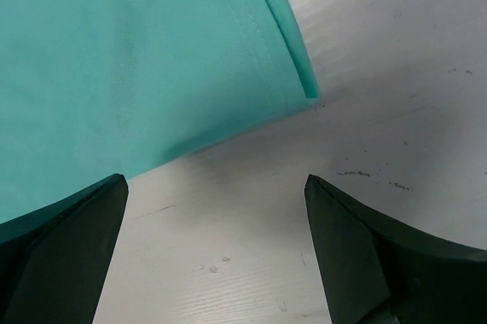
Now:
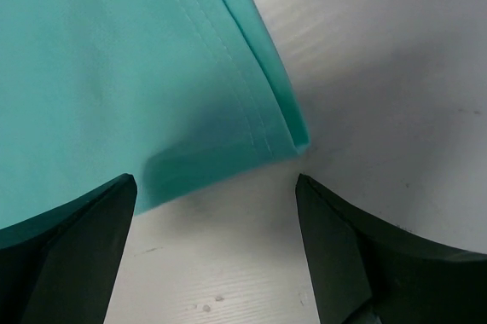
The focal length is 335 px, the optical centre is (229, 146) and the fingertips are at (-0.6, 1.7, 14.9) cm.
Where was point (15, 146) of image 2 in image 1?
[48, 101]
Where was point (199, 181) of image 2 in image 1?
[215, 138]
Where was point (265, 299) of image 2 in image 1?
[270, 260]
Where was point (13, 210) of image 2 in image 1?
[41, 164]
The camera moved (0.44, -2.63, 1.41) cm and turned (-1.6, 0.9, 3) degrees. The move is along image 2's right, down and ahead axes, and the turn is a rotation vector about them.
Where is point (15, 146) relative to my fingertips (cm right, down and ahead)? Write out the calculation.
Same point in image 1: (48, 101)
Lens distortion: small
Corrected for the turn = (48, 101) rotated by (1.6, -0.9, -3) degrees = (38, 101)
Parallax in y = 101 - 146 = -45 px
Pixels from centre = 101 - 146 = -45 px
Depth = (focal length × move down - pixels from centre × move ahead) / parallax = (335 × (-2.63) - (-45) × 1.41) / (-45) = (-881.05 - (-63.45)) / (-45) = -817.6 / (-45) = 18.2 cm
Right of the camera ≈ -11.8 cm
Down from the camera ≈ 0.0 cm
Offset = (right, down, depth) - fingertips = (-11.8, 0.0, 18.2) - (-0.6, 1.7, 14.9) = (-11.2, -1.7, 3.3) cm
Between the fingers? no
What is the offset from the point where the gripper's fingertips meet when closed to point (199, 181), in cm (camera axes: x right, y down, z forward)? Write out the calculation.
Same point in image 1: (215, 138)
Lens distortion: small
Corrected for the turn = (215, 138) rotated by (1.6, -0.9, -3) degrees = (209, 130)
Parallax in y = 130 - 181 = -51 px
Pixels from centre = 130 - 146 = -16 px
Depth = (focal length × move down - pixels from centre × move ahead) / parallax = (335 × (-2.63) - (-16) × 1.41) / (-51) = (-881.05 - (-22.56)) / (-51) = -858.49 / (-51) = 16.8 cm
Right of the camera = (x - centre x) × depth / focal length = (199 - 229) × 16.8 / 335 = -1.5 cm
Down from the camera = (y - centre y) × depth / focal length = (181 - 146) × 16.8 / 335 = 1.8 cm
Offset = (right, down, depth) - fingertips = (-1.5, 1.8, 16.8) - (-0.6, 1.7, 14.9) = (-0.9, 0.1, 1.9) cm
Between the fingers? maybe
